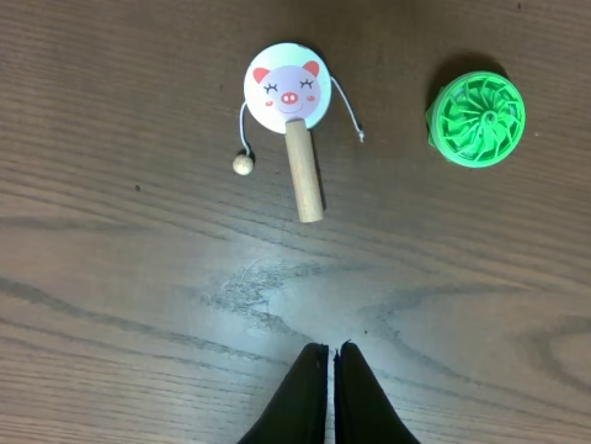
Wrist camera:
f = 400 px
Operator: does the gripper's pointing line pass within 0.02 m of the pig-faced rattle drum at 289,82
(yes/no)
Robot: No.
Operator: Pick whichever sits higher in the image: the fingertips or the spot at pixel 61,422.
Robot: The fingertips are higher in the image.
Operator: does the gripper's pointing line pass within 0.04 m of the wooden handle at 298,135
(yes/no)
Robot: Yes.
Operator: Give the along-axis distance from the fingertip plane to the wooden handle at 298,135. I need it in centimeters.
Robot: 15.7 cm from the fingertips.
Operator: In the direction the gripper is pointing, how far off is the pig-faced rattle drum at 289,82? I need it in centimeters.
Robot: Roughly 16.7 cm ahead of the tips.
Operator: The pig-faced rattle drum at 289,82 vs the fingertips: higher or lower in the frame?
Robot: The pig-faced rattle drum at 289,82 is higher in the frame.
